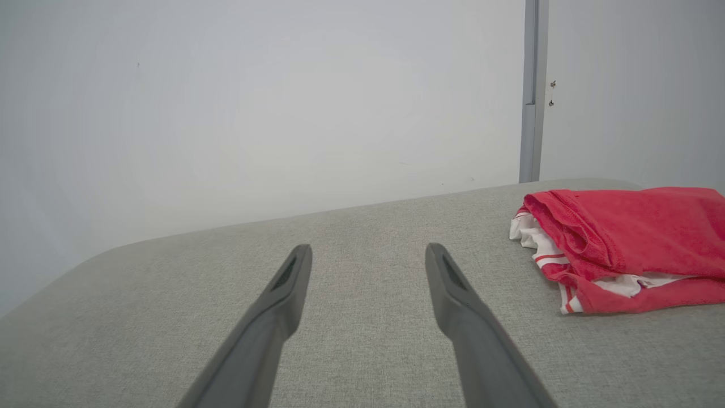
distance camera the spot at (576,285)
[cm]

21.8 centimeters

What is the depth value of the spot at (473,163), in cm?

63.8 centimeters

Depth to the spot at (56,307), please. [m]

0.404 meters

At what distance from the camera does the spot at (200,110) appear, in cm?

61.6 centimeters

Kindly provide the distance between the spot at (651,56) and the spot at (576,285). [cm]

67.4 centimeters

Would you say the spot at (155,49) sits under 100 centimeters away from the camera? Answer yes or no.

yes

